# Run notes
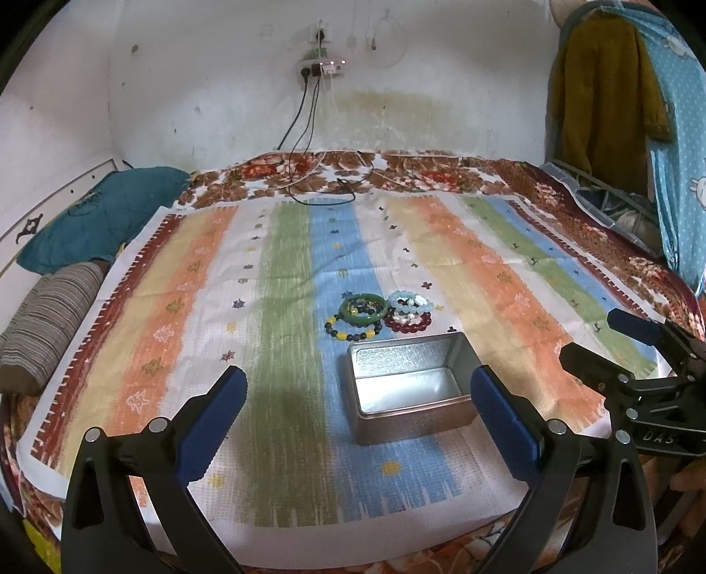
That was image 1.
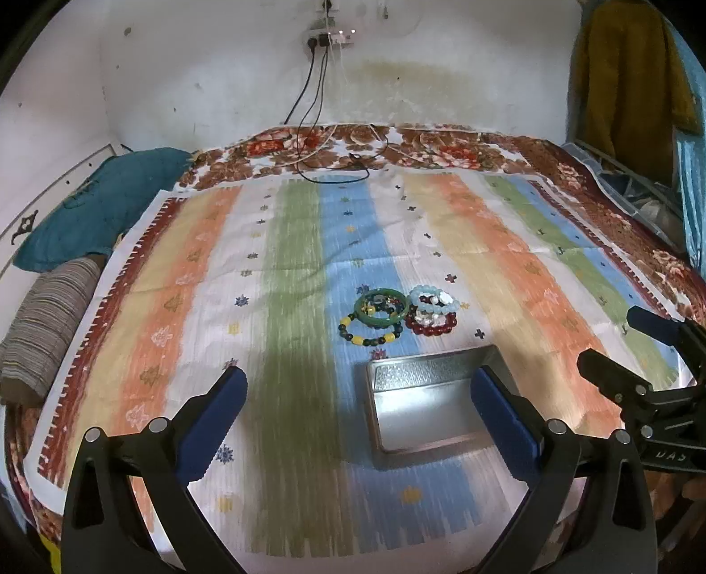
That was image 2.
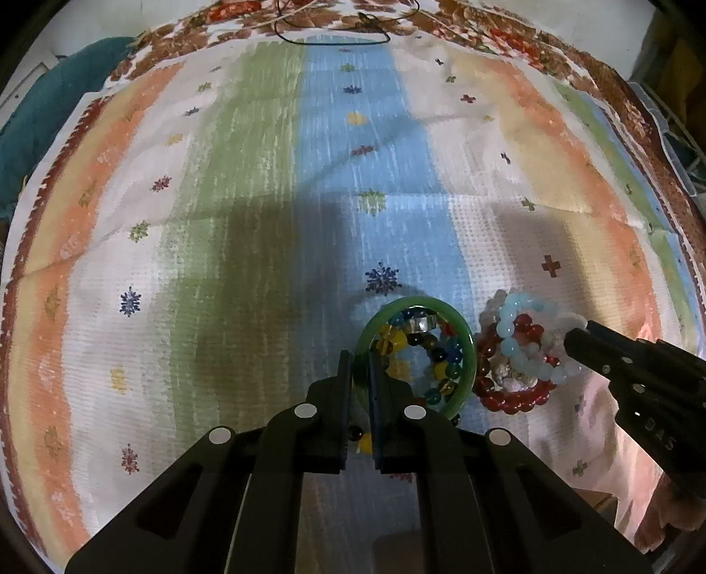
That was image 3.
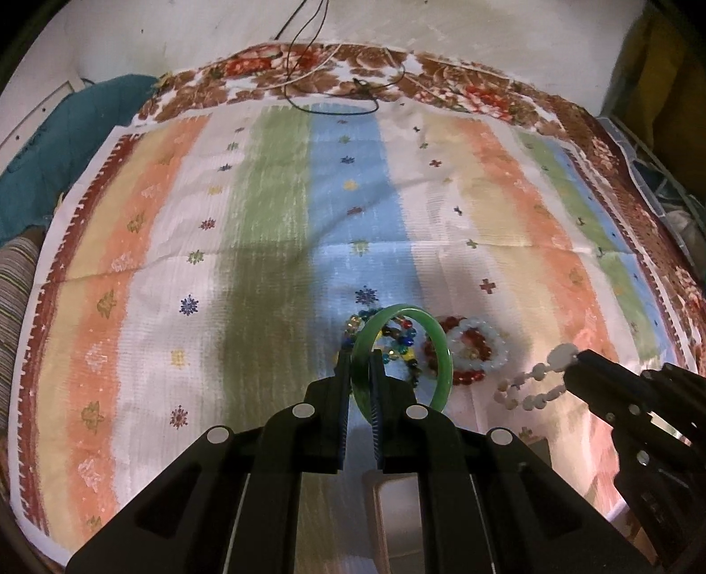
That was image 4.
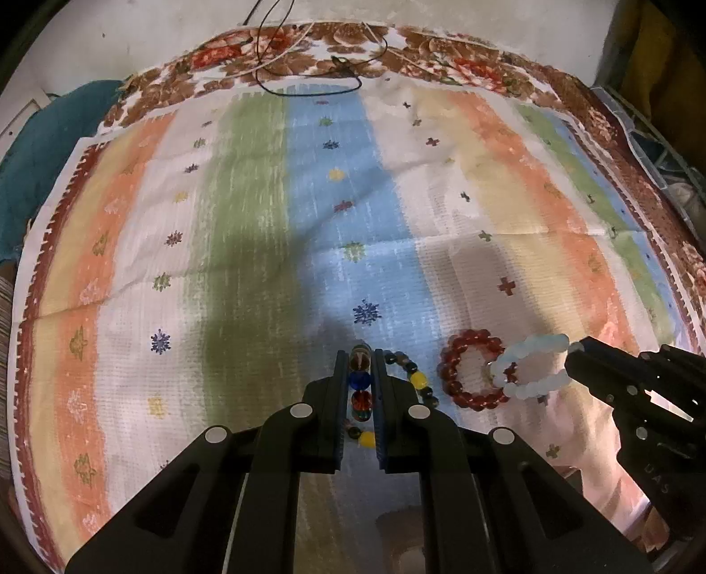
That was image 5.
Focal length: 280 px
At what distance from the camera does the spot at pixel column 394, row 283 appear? 9.3 inches
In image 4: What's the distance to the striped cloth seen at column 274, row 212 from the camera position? 12.6 inches
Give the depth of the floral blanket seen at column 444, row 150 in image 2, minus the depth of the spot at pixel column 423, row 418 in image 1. 23.8 inches
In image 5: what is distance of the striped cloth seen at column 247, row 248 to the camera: 9.7 inches
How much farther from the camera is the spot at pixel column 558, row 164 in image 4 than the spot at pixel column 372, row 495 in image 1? 11.7 inches
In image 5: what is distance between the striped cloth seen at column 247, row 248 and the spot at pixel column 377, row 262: 4.8 inches
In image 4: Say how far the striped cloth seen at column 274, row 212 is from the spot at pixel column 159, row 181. 9.2 inches
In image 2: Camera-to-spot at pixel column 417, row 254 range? 18.4 inches
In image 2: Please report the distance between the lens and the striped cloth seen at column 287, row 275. 17.2 inches
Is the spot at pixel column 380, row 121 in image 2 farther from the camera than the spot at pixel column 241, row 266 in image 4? yes
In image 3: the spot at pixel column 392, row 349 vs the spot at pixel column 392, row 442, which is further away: the spot at pixel column 392, row 349
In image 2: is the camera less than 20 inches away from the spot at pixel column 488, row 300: yes
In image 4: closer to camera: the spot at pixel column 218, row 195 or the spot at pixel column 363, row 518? the spot at pixel column 363, row 518
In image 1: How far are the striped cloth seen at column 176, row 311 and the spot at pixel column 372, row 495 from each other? 16.6 inches
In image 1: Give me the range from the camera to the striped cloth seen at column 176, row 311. 16.3 inches
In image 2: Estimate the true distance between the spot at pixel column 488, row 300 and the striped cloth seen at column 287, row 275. 12.6 inches
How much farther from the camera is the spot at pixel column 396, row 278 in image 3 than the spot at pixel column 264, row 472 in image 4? 4.7 inches
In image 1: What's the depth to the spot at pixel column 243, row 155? 38.0 inches
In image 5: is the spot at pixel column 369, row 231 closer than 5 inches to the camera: no
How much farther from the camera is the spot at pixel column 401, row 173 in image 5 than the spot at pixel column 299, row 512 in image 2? 4.4 inches
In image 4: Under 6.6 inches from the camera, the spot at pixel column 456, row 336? no
